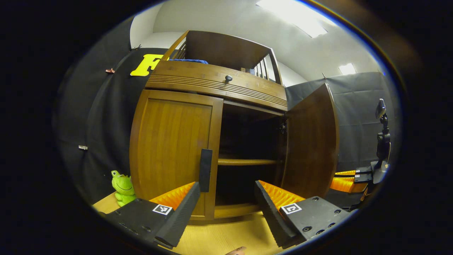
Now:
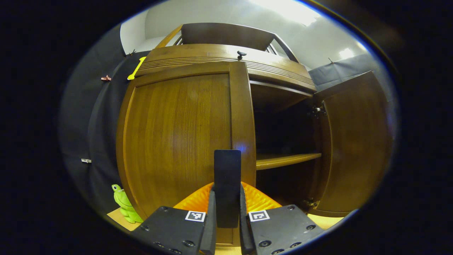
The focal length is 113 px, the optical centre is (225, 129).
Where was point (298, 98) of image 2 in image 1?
[271, 115]
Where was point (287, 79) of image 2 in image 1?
[262, 102]
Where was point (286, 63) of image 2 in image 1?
[266, 86]
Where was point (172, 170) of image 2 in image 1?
[171, 160]
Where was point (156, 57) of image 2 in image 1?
[163, 71]
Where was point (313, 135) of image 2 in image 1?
[277, 145]
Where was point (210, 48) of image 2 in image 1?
[206, 69]
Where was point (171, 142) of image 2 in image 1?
[172, 141]
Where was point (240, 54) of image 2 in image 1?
[227, 78]
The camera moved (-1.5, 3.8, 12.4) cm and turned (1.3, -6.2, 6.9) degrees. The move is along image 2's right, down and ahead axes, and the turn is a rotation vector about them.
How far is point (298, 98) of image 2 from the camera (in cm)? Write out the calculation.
Match in image 1: (271, 115)
Lens distortion: too large to triangulate
Estimated depth ~ 32.7 cm
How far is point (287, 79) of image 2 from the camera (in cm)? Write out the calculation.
Match in image 1: (262, 102)
Lens distortion: too large to triangulate
Estimated depth ~ 26.7 cm
